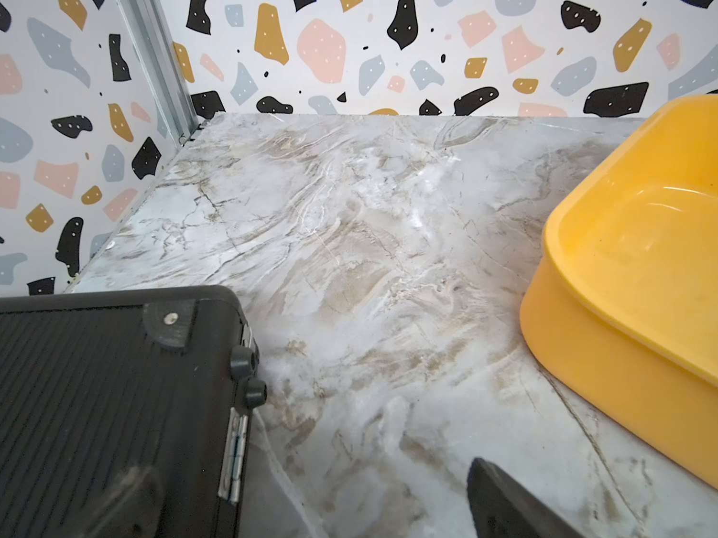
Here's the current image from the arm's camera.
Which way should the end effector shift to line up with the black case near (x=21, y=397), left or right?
left
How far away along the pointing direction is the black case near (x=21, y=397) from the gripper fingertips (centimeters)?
about 3.4cm
